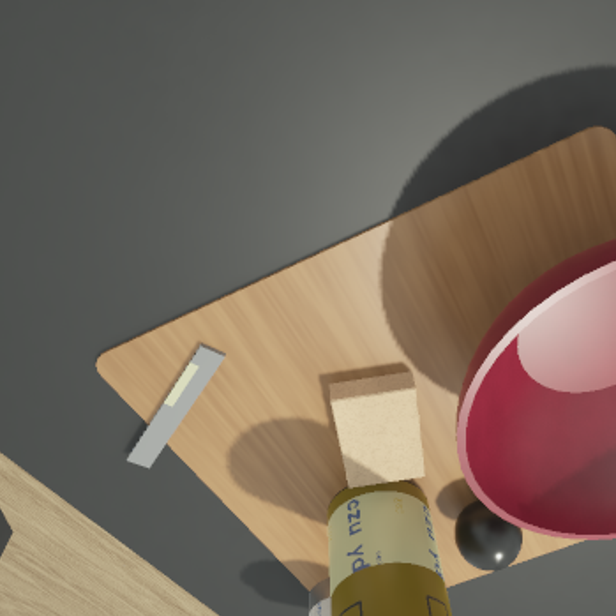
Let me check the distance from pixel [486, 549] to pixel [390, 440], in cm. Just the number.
9.6
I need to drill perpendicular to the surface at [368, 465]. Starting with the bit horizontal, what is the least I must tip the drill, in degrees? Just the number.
90
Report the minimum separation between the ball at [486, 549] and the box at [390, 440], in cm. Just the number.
4.5
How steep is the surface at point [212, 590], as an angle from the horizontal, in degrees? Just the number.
0
